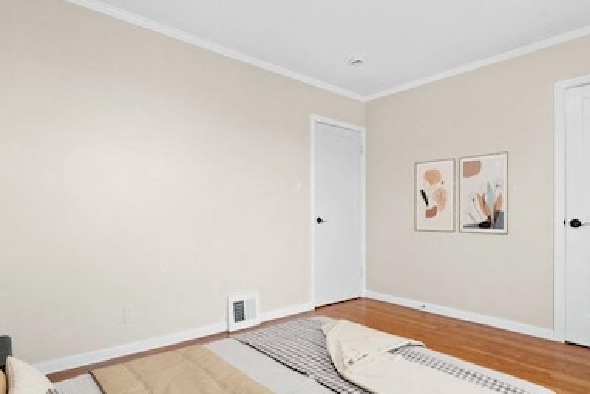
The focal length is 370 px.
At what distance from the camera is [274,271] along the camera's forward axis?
3.80 m

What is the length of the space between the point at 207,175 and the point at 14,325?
177cm

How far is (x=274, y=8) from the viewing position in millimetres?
2831

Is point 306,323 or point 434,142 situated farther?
point 434,142

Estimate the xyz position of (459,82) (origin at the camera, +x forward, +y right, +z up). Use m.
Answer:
(3.97, 1.72, 1.19)

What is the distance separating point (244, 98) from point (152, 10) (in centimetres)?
111

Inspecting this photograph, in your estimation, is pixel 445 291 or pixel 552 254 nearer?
pixel 552 254

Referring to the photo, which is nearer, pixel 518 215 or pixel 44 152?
pixel 44 152

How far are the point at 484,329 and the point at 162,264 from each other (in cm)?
306

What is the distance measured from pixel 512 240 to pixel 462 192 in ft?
2.16

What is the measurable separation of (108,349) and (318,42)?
10.2 feet

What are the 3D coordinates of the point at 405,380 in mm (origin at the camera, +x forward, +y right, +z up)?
(1406, 425, -717)

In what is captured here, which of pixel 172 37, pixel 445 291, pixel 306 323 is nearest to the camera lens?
pixel 306 323

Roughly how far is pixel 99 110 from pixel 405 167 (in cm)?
327

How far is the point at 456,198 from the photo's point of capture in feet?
13.0

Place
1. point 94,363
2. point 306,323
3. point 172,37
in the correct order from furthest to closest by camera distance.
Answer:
point 172,37
point 94,363
point 306,323

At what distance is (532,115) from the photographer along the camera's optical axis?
3478 mm

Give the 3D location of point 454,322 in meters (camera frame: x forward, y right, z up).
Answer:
(3.80, 1.64, -1.31)

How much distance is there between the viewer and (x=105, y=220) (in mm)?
2685

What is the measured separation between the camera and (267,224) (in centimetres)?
377

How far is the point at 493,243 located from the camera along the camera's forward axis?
3.70 m

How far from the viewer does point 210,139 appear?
3332mm

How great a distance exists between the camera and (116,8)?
2.77 metres
